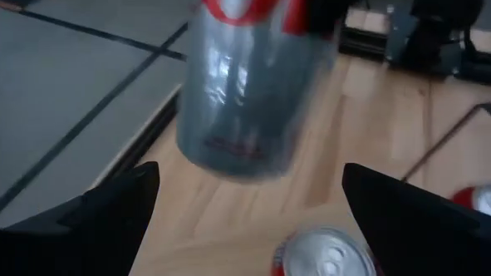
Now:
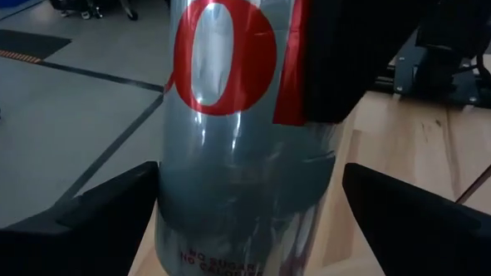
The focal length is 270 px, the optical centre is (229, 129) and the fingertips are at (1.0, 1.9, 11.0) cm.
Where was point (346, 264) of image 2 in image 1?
[323, 208]
